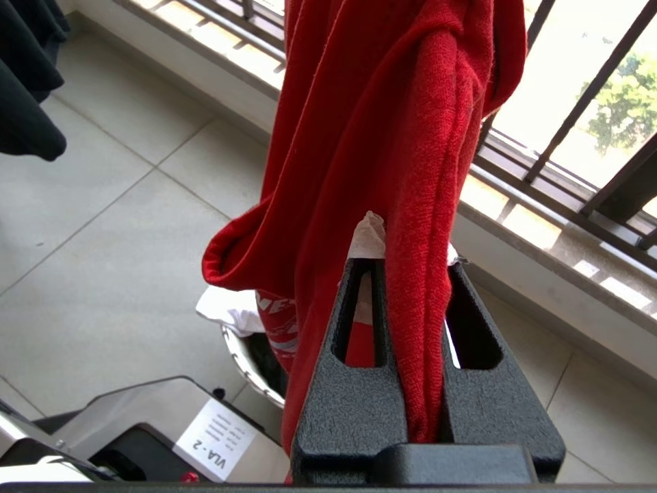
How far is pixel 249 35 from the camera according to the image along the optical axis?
1.124 meters

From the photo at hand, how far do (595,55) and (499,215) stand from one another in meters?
0.342

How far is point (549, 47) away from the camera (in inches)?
28.74

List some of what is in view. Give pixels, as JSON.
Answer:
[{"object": "red garment", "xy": [395, 205]}]

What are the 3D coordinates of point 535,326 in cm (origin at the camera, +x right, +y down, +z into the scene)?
(52.3, 20.2, 108.2)

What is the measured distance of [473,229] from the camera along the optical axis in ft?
3.241

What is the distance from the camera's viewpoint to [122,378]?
1029 millimetres

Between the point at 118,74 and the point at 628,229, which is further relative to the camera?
the point at 118,74

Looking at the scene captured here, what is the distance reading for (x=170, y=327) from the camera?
1.084 metres

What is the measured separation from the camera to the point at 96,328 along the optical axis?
108.4cm

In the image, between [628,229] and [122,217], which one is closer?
[628,229]

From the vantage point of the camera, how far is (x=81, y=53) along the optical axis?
1.516m

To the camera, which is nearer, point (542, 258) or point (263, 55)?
point (542, 258)

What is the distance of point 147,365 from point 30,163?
0.712m

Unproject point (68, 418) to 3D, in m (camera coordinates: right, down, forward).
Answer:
(-0.437, 0.289, 0.781)

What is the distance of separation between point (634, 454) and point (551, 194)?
624 mm

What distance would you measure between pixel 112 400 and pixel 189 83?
94.1 cm

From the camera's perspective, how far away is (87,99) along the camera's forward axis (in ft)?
4.663
